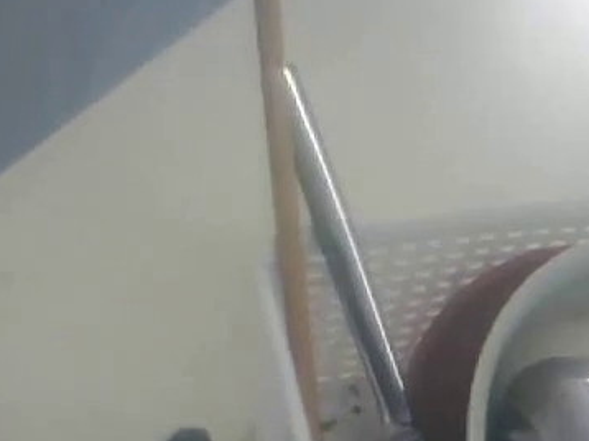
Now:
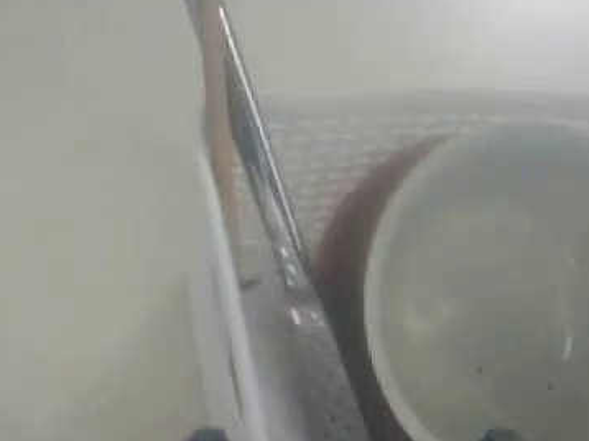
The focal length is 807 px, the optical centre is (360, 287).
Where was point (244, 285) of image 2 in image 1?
[321, 429]
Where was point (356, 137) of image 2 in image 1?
[441, 260]
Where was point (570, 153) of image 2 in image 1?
out of view
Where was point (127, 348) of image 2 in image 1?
out of view
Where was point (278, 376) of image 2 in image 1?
out of view
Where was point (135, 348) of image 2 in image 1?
out of view
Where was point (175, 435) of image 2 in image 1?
out of view
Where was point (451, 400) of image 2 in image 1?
out of view
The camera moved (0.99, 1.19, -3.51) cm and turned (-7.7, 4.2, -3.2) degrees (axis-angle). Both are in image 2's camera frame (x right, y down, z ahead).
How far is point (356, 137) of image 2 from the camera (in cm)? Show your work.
Match in image 1: (441, 260)
Lens distortion: small
Without the rotation = (441, 260) rotated by (7.7, -4.2, 3.2) degrees = (387, 154)
Shift in x = 387 − 356 = 31 px
Pixels from centre = 387 − 360 = 27 px
Depth = (focal length × move right − pixels from centre × move ahead) ÷ shift = (807 × 0.99 − 27 × (-3.51)) ÷ 31 = (798.93 − (-94.77)) ÷ 31 = 893.7 ÷ 31 = 28.8 cm
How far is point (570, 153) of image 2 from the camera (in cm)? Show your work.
Match in image 1: out of view, so can't triangulate
Estimated depth ≈ 27.9 cm
